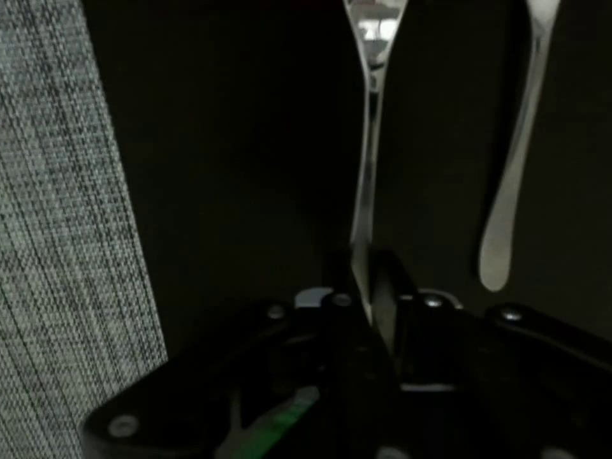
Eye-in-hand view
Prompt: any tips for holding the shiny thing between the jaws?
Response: grip it firmly by its thin handle and keep it steady, since smooth metal can slip or twist.

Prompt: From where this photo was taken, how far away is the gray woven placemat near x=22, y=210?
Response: 0.185m

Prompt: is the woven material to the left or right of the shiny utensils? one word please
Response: left

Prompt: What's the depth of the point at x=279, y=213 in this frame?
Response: 0.197m

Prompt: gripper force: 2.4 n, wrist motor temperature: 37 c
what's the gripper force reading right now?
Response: the gripper force is 2.4 n.

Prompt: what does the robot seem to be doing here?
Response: it seems to be picking up or placing a piece of metal cutlery on a dark surface.

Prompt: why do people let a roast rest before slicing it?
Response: resting helps the meat hold on to its juices when it's cut.

